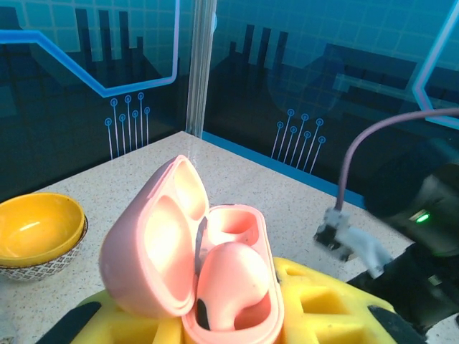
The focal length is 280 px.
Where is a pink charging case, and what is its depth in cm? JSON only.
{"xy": [144, 256], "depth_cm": 4.9}
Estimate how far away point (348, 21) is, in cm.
54.6
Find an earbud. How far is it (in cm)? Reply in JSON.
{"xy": [233, 283], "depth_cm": 5.3}
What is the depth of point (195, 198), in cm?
9.4
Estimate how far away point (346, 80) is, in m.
0.587
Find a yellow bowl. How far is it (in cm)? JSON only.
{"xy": [41, 225], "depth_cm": 38.3}
